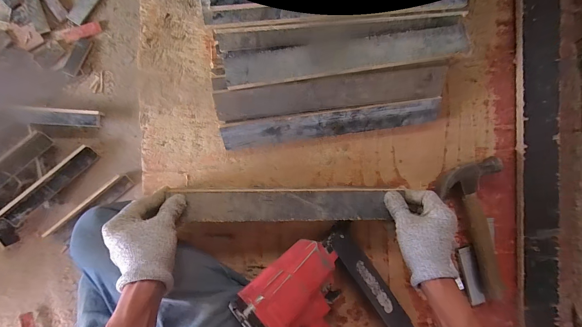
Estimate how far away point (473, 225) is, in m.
0.445
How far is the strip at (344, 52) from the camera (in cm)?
38.0
